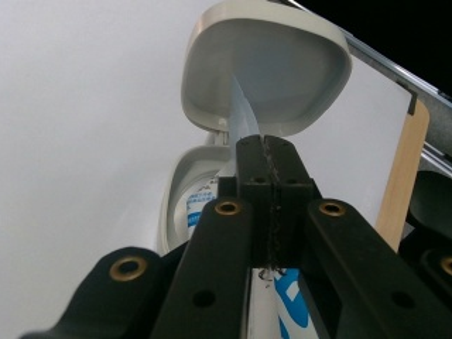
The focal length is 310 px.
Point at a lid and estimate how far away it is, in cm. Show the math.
Pixel: (260, 41)
Opposite edges: (187, 60), (347, 75)
Size in the image = √((347 − 187)² + (75 − 60)²) = 161 px
Real size ≈ 7.3 cm
Distance from the camera = focal length × real size ÷ size in the image = 310 × 7.3 ÷ 161 = 14.1 cm
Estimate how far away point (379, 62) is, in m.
1.285
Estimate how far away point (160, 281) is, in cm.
6.1
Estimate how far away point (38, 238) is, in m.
0.222
